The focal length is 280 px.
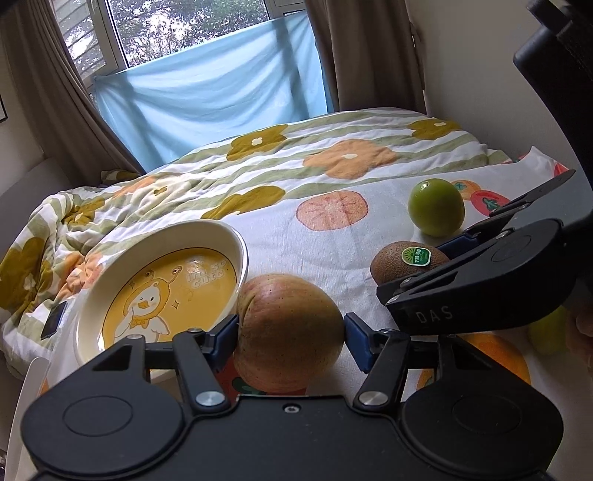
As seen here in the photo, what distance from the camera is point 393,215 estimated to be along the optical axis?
275mm

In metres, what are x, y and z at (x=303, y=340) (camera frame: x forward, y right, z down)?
(0.123, 0.005, 0.038)

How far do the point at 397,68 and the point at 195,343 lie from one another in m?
1.560

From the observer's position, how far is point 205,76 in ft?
3.977

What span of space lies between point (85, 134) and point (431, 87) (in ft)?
6.324

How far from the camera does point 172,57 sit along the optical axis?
110.1cm

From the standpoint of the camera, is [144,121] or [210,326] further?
[144,121]

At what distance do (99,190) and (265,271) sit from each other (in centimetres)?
139.1

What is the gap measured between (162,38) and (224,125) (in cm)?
67.3

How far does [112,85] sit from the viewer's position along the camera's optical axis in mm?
1107

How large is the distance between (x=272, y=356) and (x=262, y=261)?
0.156 meters

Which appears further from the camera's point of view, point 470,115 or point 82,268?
point 470,115

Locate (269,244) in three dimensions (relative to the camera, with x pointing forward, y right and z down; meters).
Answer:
(0.286, -0.023, -0.013)

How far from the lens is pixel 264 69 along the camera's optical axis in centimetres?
123.9

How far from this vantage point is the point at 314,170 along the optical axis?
783 mm

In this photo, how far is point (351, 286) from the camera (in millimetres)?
220

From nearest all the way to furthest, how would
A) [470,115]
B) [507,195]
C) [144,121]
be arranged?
[507,195] < [470,115] < [144,121]

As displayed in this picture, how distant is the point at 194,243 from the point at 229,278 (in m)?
0.078

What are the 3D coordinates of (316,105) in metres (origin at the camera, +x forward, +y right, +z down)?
(1.403, 0.141, -0.860)

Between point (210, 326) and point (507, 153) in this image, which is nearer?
point (210, 326)

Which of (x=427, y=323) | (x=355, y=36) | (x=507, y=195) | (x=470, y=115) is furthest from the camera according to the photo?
(x=355, y=36)

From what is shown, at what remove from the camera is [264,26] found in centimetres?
107.2

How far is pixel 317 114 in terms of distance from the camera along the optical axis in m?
1.440
